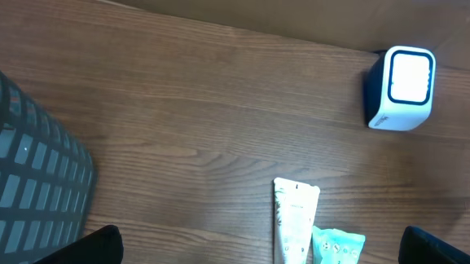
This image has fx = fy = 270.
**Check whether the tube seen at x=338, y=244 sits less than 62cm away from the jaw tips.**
yes

